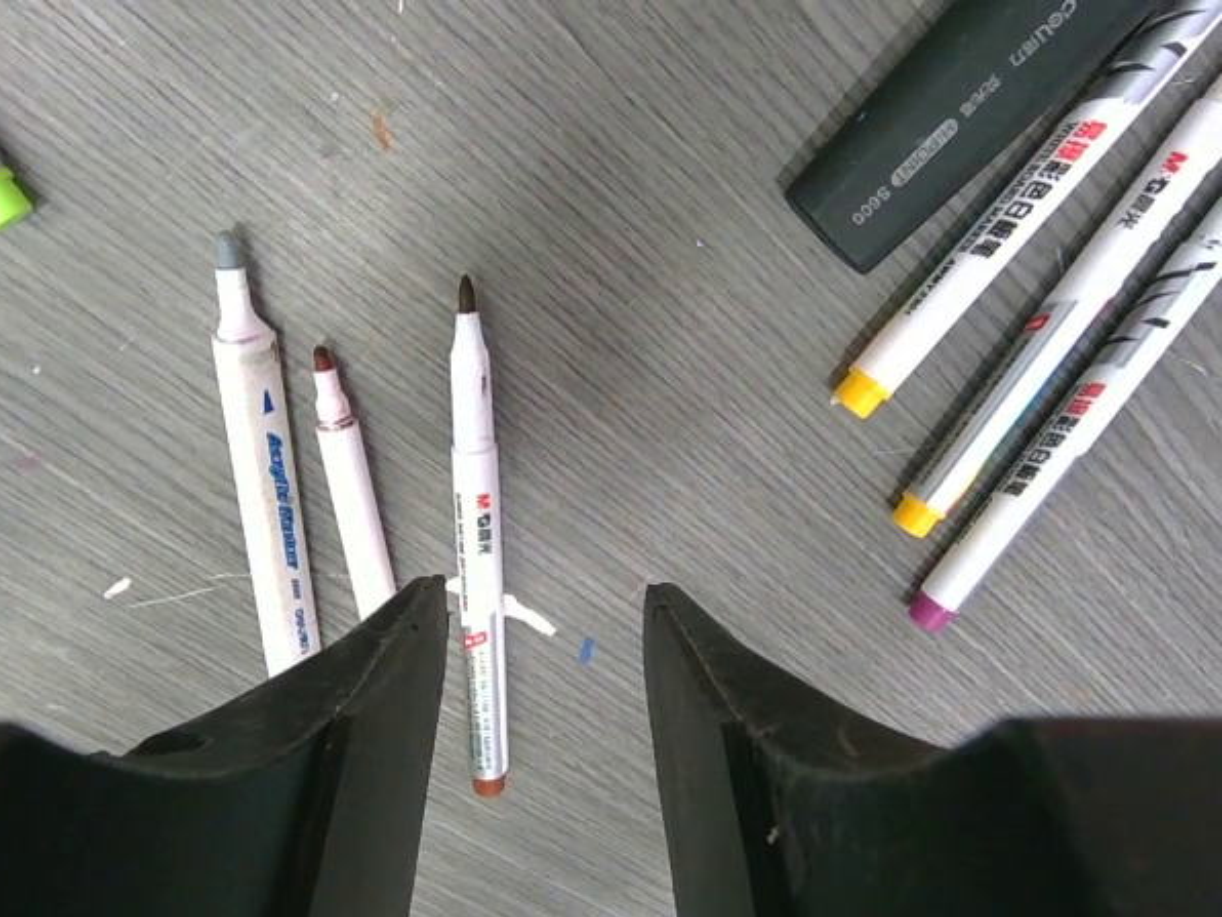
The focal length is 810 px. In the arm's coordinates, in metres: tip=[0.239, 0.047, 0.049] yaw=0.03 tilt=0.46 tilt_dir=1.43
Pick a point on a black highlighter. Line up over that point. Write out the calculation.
Black highlighter: at (997, 62)
Going straight down, the gripper lands at: (531, 505)
Error right in the image: about 0.083 m
Error up in the image: about 0.090 m
Image right, in the arm's axes = (cos(yaw), sin(yaw)) = (cos(0.03), sin(0.03)) = (1.000, 0.030)
Image up, in the arm's axes = (-sin(yaw), cos(yaw)) = (-0.030, 1.000)
Move = error right * image right + error up * image up = 0.083 * (1.000, 0.030) + 0.090 * (-0.030, 1.000) = (0.080, 0.092) m
Target = tip + move = (0.239, 0.047) + (0.080, 0.092) = (0.319, 0.139) m
Distance to move = sqrt(0.080^2 + 0.092^2) = 0.122 m
Lined up already (within 0.02 m)? 0.122 >= 0.02, so no
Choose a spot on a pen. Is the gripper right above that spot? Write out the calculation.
Pen: at (1188, 277)
Going straight down, the gripper lands at: (531, 505)
Error right in the image: about 0.136 m
Error up in the image: about 0.051 m
Image right, in the arm's axes = (cos(yaw), sin(yaw)) = (cos(0.03), sin(0.03)) = (1.000, 0.030)
Image up, in the arm's axes = (-sin(yaw), cos(yaw)) = (-0.030, 1.000)
Move = error right * image right + error up * image up = 0.136 * (1.000, 0.030) + 0.051 * (-0.030, 1.000) = (0.134, 0.055) m
Target = tip + move = (0.239, 0.047) + (0.134, 0.055) = (0.373, 0.102) m
Distance to move = sqrt(0.134^2 + 0.055^2) = 0.145 m
Lined up (within 0.02 m)? 0.145 >= 0.02, so no
